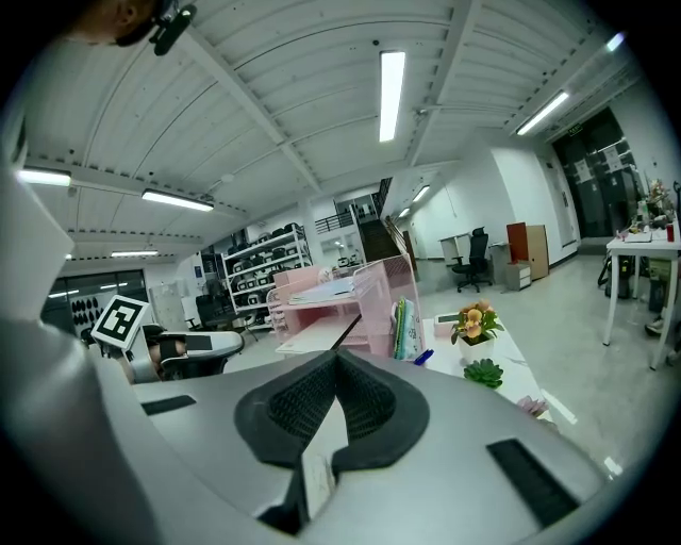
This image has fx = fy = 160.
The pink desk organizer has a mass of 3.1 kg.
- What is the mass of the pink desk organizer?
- 3.1 kg
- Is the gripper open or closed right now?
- Closed or nearly closed, tips together
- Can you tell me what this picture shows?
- A fisheye view from a gripper shows a bright workshop-like office, with a pink desk organizer and small plants on a white table just ahead and shelves, a chair and another table farther back.
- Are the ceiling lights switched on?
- Yes, several long ceiling lights are glowing.
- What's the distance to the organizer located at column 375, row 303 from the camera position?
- About 0.33 m
